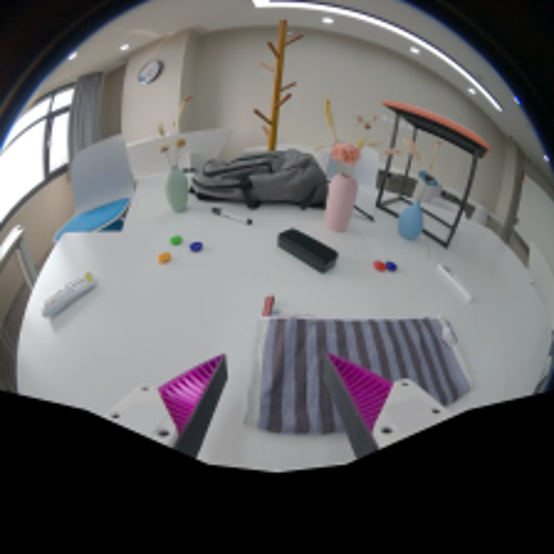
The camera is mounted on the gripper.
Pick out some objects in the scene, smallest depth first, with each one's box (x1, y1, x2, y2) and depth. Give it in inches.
1. striped fabric pouch: [245, 317, 470, 435], 8.9 in
2. white marker: [438, 314, 472, 388], 11.0 in
3. white marker: [438, 265, 472, 302], 17.7 in
4. pink vase: [324, 173, 359, 232], 19.5 in
5. green vase: [166, 166, 188, 213], 21.1 in
6. blue vase: [398, 200, 423, 240], 22.1 in
7. gray backpack: [193, 148, 326, 210], 23.8 in

